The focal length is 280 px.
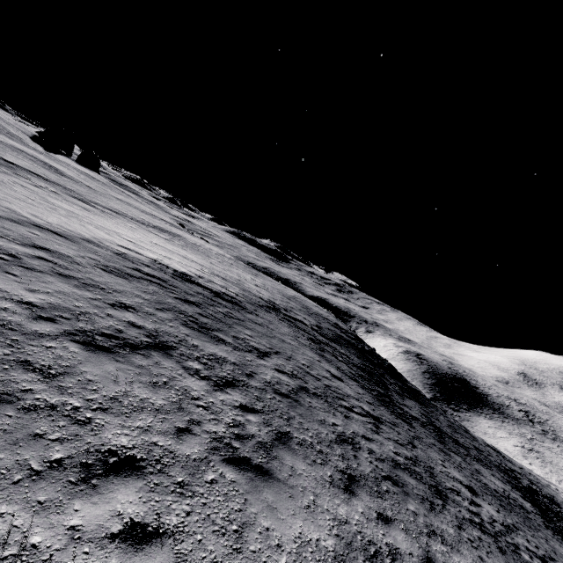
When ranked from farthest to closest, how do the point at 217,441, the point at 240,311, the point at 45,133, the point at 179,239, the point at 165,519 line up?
the point at 45,133, the point at 179,239, the point at 240,311, the point at 217,441, the point at 165,519

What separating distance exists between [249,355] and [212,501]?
678cm

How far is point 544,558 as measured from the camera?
38.4 feet

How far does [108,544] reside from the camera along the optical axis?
128 inches

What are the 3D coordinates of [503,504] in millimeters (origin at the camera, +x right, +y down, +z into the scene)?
(12274, 12322, 15555)

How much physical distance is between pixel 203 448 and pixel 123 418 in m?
1.57

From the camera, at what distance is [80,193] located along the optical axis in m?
28.8

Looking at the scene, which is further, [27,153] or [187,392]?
[27,153]

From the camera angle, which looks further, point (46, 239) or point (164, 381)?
point (46, 239)

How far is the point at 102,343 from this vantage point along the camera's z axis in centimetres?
670

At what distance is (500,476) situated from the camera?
2222 centimetres

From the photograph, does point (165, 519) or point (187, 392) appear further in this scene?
point (187, 392)

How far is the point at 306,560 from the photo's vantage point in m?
4.46

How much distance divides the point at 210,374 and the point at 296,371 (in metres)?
5.43

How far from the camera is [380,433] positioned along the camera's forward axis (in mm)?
12281

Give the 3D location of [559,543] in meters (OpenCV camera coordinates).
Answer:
(16.13, 15.17, 16.31)

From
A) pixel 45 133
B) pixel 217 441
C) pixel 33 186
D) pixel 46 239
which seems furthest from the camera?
pixel 45 133

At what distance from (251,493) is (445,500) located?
9.38 metres

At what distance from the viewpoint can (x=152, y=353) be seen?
7.51 m

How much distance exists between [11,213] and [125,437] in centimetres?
1274

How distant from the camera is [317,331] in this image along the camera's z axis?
25.4m

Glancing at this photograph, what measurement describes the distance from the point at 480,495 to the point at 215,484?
15.9 m

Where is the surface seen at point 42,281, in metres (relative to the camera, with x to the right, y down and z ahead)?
(-6.66, 0.01, 7.85)
